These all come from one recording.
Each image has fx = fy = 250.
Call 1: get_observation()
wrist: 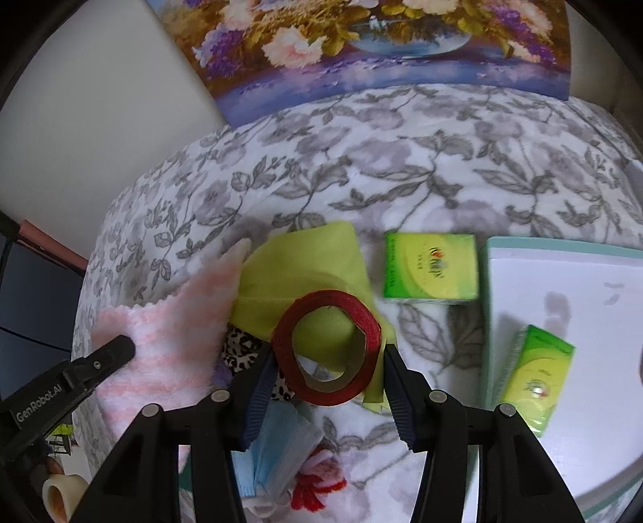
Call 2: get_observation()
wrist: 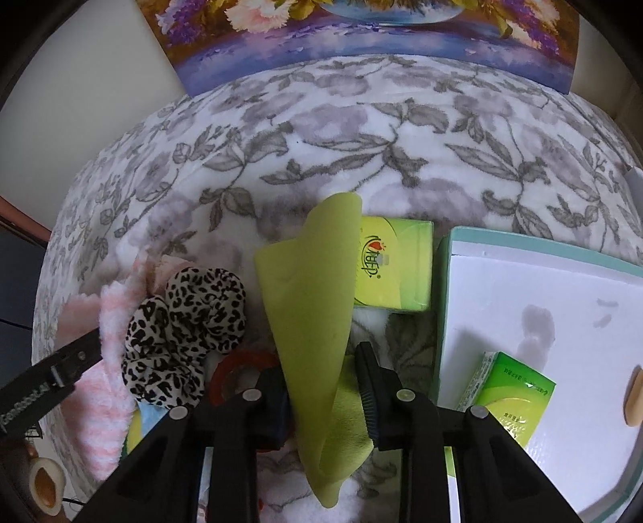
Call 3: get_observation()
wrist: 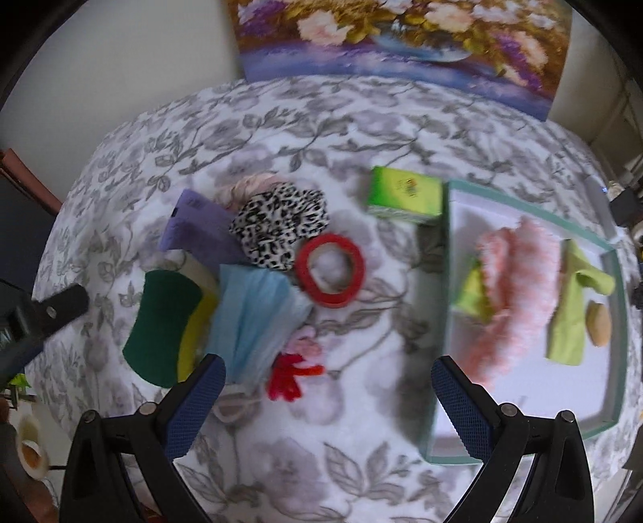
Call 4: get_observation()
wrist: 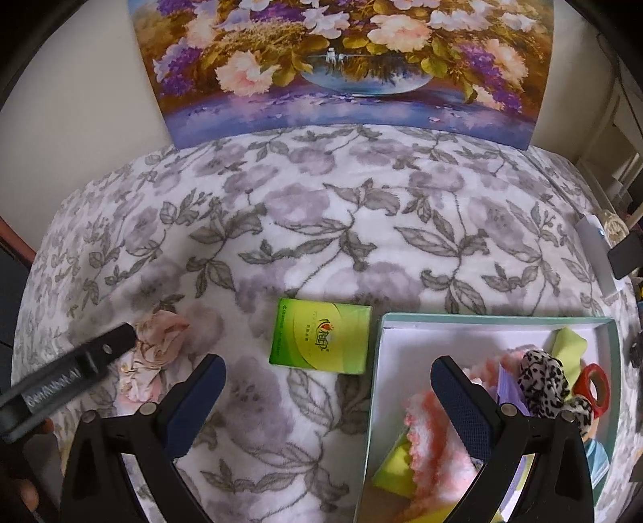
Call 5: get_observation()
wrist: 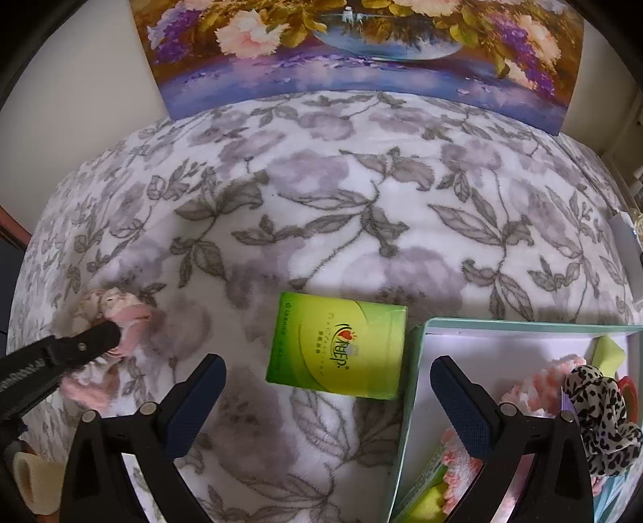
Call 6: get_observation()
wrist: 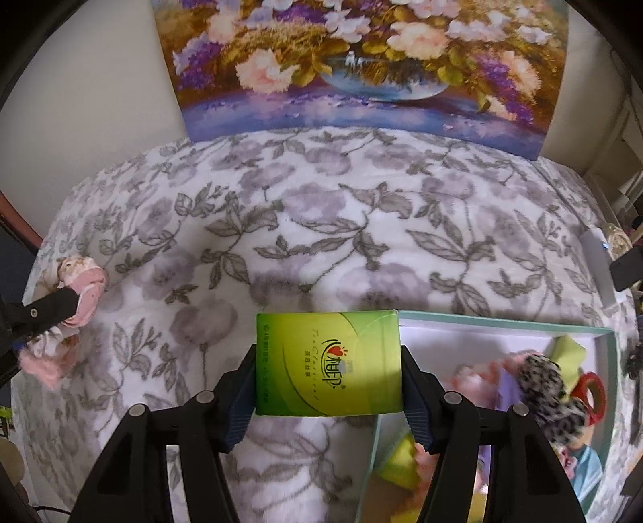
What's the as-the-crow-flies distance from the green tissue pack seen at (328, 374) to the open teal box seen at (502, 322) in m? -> 0.145 m
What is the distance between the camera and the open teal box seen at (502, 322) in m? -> 0.151 m
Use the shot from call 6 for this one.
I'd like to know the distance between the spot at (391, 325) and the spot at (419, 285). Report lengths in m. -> 0.109 m
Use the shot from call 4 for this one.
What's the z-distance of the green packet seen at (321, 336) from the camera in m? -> 0.156 m
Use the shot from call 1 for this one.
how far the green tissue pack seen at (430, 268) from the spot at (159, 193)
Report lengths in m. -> 0.451 m
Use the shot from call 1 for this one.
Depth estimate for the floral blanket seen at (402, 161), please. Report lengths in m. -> 0.204 m
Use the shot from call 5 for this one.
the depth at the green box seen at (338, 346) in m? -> 0.111 m
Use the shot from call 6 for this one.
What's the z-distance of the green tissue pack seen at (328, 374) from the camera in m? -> 0.094 m
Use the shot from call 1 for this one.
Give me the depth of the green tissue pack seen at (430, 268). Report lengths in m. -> 0.147 m
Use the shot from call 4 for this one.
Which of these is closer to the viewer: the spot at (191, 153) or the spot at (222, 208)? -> the spot at (222, 208)
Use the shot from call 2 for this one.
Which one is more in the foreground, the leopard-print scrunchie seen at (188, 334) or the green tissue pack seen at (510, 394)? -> the green tissue pack
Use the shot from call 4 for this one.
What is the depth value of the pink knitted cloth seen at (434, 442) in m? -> 0.113 m
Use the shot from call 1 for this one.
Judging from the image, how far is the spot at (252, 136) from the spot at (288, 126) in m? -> 0.059 m
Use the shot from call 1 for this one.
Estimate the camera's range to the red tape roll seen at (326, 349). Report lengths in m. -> 0.113 m
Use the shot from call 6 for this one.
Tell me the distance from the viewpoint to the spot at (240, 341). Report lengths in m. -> 0.187 m
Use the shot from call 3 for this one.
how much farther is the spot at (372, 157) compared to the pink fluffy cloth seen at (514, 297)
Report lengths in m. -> 0.101 m
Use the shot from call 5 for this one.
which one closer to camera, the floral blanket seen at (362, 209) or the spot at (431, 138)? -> the floral blanket seen at (362, 209)
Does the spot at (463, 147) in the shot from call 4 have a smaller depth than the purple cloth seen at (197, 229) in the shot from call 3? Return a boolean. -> false
